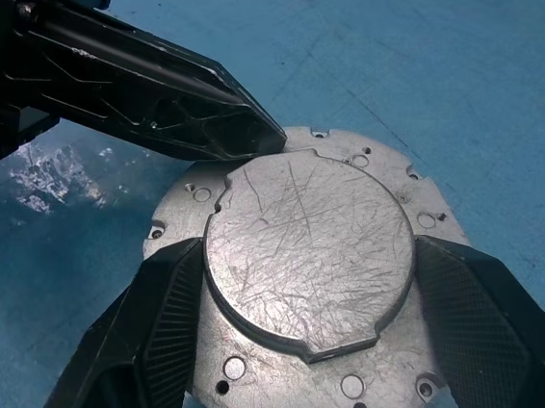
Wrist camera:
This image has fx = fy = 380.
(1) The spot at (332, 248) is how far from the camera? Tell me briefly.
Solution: It's 101 millimetres away.
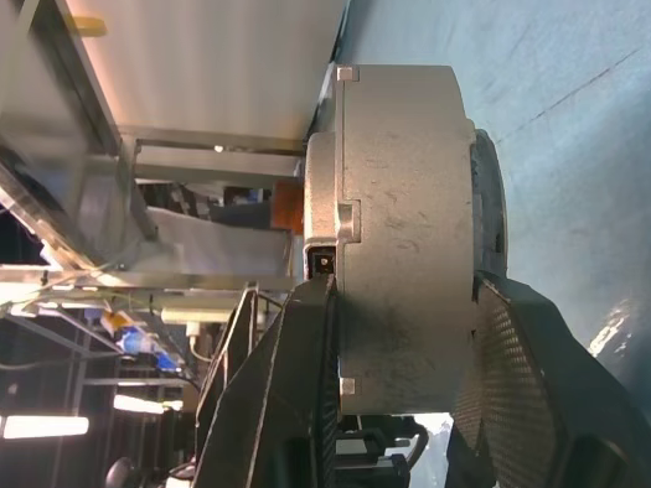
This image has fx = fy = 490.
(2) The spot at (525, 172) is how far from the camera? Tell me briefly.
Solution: It's 246 millimetres away.
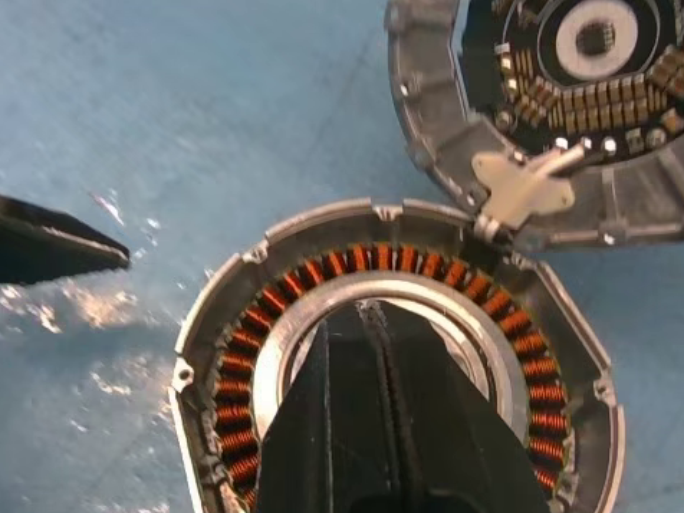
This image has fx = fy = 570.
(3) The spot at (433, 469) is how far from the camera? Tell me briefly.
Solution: It's 63 millimetres away.
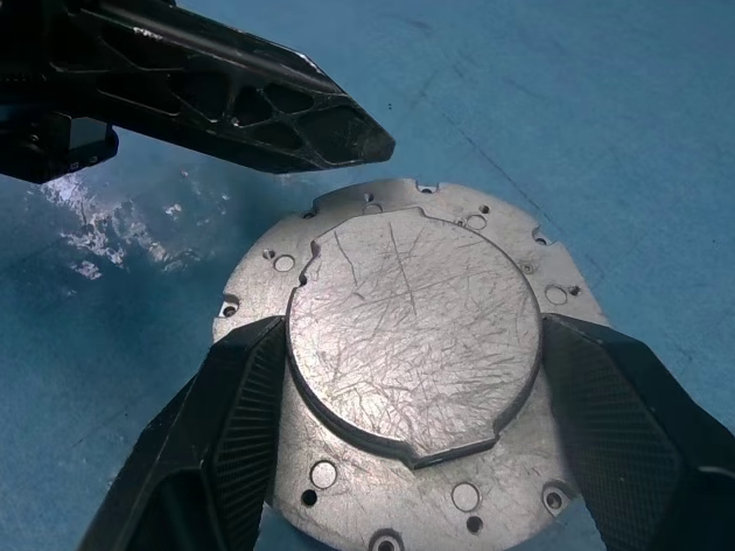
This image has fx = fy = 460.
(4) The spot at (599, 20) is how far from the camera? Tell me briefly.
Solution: It's 280 millimetres away.
